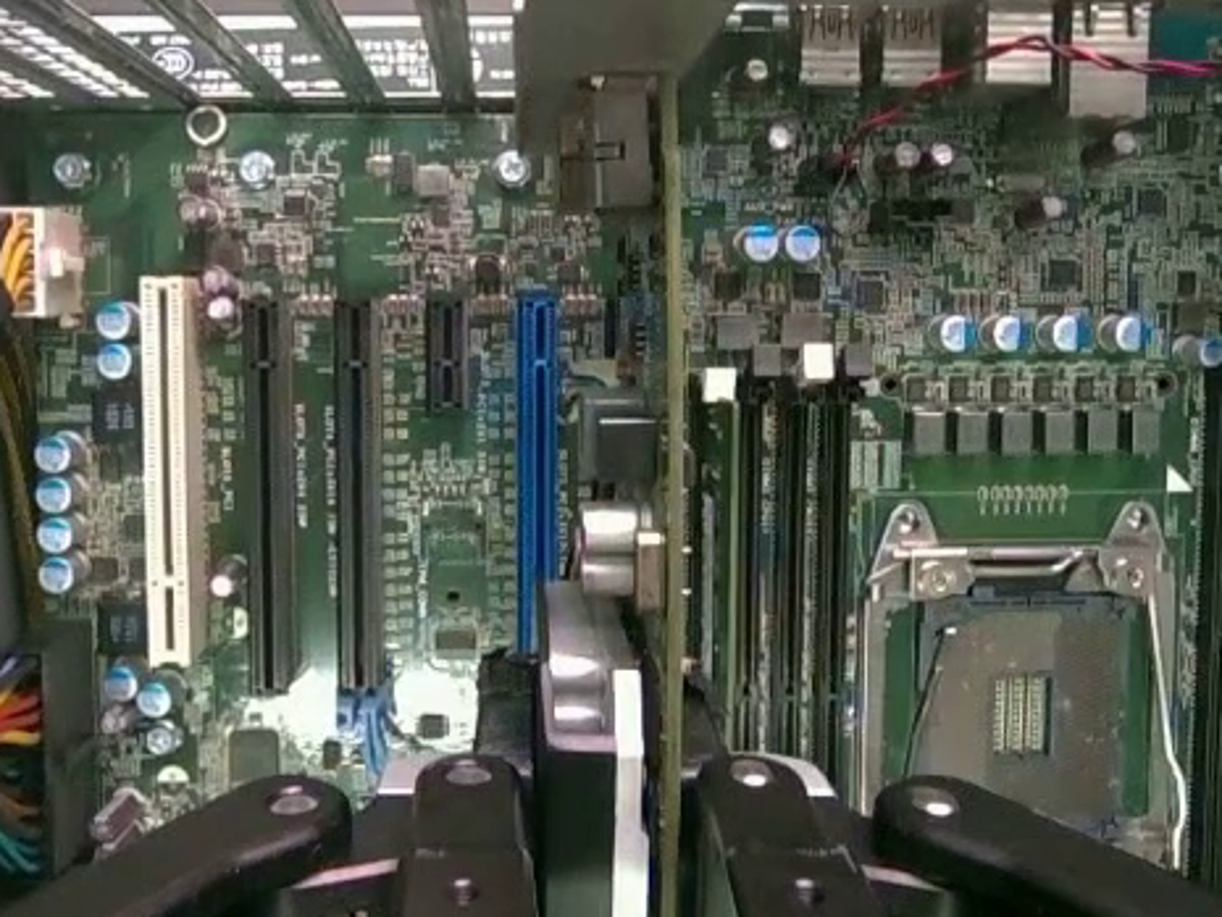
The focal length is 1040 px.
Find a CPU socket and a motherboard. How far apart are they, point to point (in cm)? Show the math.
CPU socket: at (1020, 684), depth ~ 24.5 cm
Motherboard: at (476, 539), depth ~ 24.0 cm
Offset across the image ~ 13.4 cm
Depth offset = 24.5 - 24.0 = 0.5 cm
Straight-line distance = sqrt(offset across the image**2 + depth offset**2) = sqrt(13.4**2 + 0.5**2) = 13.4 cm
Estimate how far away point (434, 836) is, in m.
0.091
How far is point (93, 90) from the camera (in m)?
0.213
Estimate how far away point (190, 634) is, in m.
0.225
